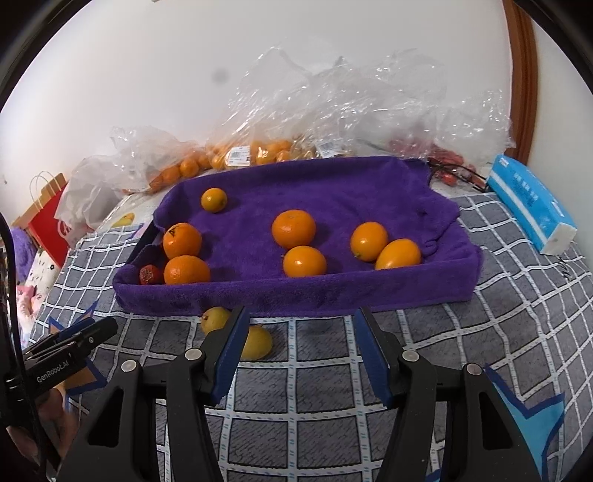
**Straight-line distance, the grey checked cloth at column 482, row 352 to the spot at pixel column 228, row 394 (centimetres)? Number only.**
18.8

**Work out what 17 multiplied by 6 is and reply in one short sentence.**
17 multiplied by 6 is 102.

**Can you tell if the purple towel at column 333, row 185 is closer to the camera than the grey checked cloth at column 482, row 352? Write 1 for yes and 0 for no.**
0

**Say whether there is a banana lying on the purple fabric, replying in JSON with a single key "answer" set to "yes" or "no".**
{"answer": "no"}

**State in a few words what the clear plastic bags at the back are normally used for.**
Carrying and storing produce

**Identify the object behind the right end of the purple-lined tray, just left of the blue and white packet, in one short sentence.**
It is a pair of dark-framed glasses.

**Let me know the depth of the spot at pixel column 308, row 148. [centimetres] Number only.**
33.8

